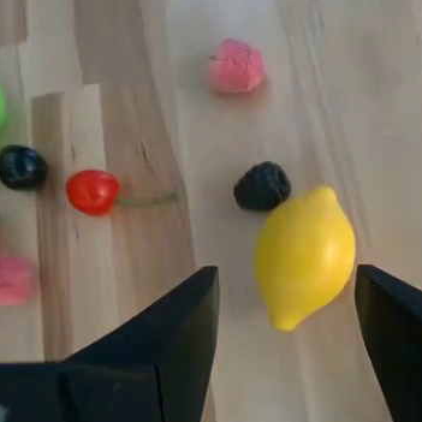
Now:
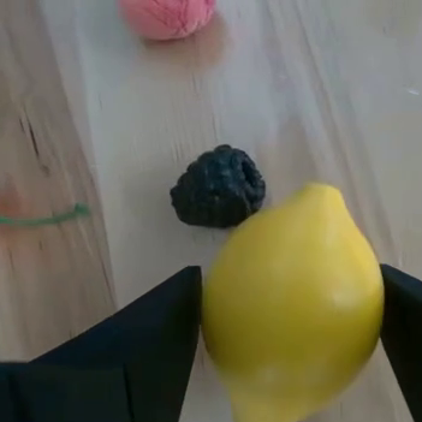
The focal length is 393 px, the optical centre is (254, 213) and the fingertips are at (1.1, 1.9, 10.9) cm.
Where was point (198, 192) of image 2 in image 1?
[252, 190]
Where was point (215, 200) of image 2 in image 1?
[262, 194]
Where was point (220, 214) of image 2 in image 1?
[264, 203]
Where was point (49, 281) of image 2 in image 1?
[152, 241]
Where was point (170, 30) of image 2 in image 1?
[236, 90]
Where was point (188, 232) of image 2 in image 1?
[242, 214]
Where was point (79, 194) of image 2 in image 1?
[172, 186]
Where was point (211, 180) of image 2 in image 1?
[260, 182]
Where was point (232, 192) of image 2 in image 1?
[272, 190]
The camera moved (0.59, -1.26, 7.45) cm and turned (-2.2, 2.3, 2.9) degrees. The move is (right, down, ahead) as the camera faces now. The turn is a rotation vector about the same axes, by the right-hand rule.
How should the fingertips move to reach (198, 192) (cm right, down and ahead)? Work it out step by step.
Same point in image 1: (252, 190)
Lens distortion: small
With the camera's turn undone = (252, 190) rotated by (2.2, -2.3, -2.9) degrees = (235, 175)
Shift in x = 235 − 198 = 37 px
Pixels from centre = 235 − 254 = -19 px
Depth = (focal length × move right − pixels from centre × move ahead) / shift = (393 × 0.59 − (-19) × 7.45) / 37 = (231.87 − (-141.55)) / 37 = 373.42 / 37 = 10.1 cm
Right of the camera = (x − centre x) × depth / focal length = (198 − 254) × 10.1 / 393 = -1.4 cm
Down from the camera = (y − centre y) × depth / focal length = (192 − 213) × 10.1 / 393 = -0.5 cm
Offset = (right, down, depth) − fingertips = (-1.4, -0.5, 10.1) − (1.1, 1.9, 10.9) = (-2.5, -2.4, -0.8) cm
Between the fingers? no
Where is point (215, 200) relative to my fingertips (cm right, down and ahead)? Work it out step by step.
Same point in image 1: (262, 194)
Lens distortion: small
With the camera's turn undone = (262, 194) rotated by (2.2, -2.3, -2.9) degrees = (245, 179)
Shift in x = 245 − 215 = 30 px
Pixels from centre = 245 − 254 = -9 px
Depth = (focal length × move right − pixels from centre × move ahead) / shift = (393 × 0.59 − (-9) × 7.45) / 30 = (231.87 − (-67.05)) / 30 = 298.92 / 30 = 10.0 cm
Right of the camera = (x − centre x) × depth / focal length = (215 − 254) × 10.0 / 393 = -1.0 cm
Down from the camera = (y − centre y) × depth / focal length = (200 − 213) × 10.0 / 393 = -0.3 cm
Offset = (right, down, depth) − fingertips = (-1.0, -0.3, 10.0) − (1.1, 1.9, 10.9) = (-2.1, -2.2, -0.9) cm
Between the fingers? no
